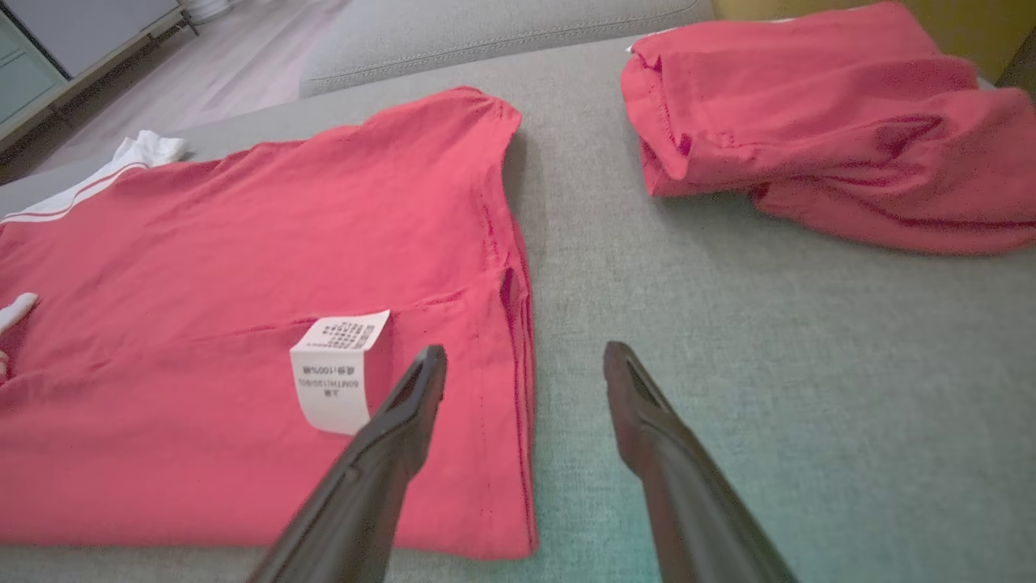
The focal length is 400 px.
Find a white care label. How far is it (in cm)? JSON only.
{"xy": [340, 355], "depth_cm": 13.3}
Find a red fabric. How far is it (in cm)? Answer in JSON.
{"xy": [814, 108], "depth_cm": 14.9}
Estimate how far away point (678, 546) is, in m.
0.063
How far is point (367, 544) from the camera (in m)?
0.062
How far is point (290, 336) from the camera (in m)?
0.168
